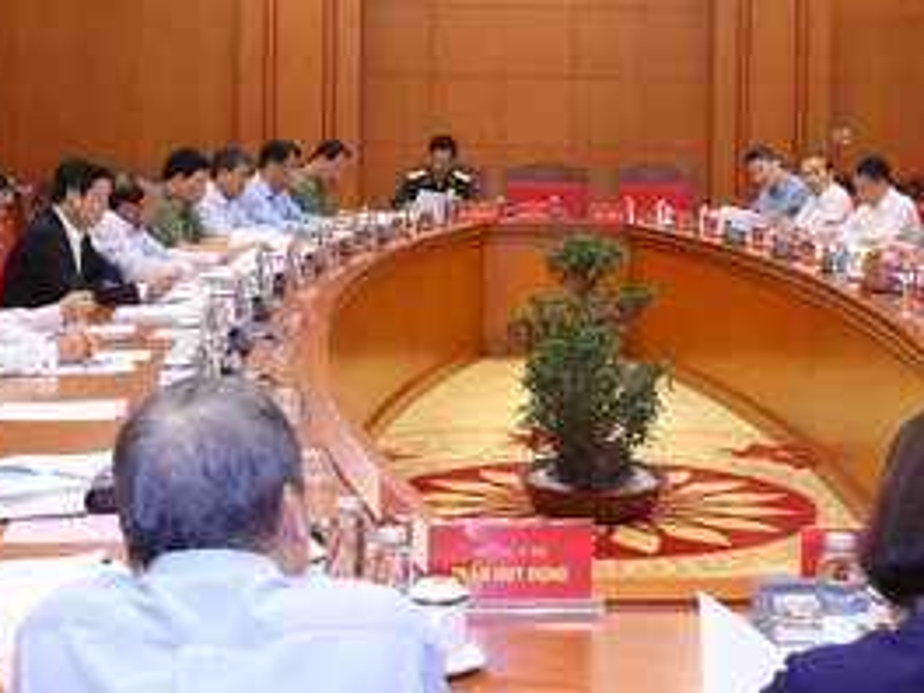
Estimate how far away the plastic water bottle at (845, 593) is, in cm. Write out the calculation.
Endpoints: (838, 530), (845, 643)
Real size ≈ 12.8 cm
Size in the image = √((845 − 838)² + (643 − 530)²) = 113 px
Focal length ≈ 1700 px
Depth = focal length × real size ÷ size in the image = 1700 × 12.8 ÷ 113 = 192.6 cm
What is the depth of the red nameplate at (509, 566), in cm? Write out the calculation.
Endpoints: (425, 561), (593, 561)
Real size ≈ 20.8 cm
Size in the image = 593 − 425 = 168 px
Depth = focal length × real size ÷ size in the image = 1700 × 20.8 ÷ 168 = 210.5 cm
